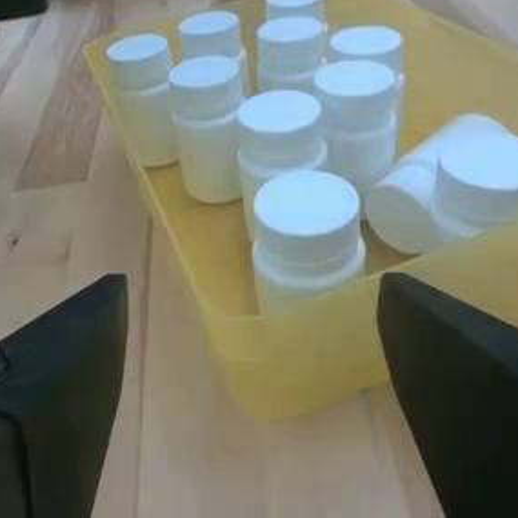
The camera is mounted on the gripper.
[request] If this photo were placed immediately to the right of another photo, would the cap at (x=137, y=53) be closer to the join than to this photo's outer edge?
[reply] yes
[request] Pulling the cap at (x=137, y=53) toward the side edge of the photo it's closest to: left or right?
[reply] left
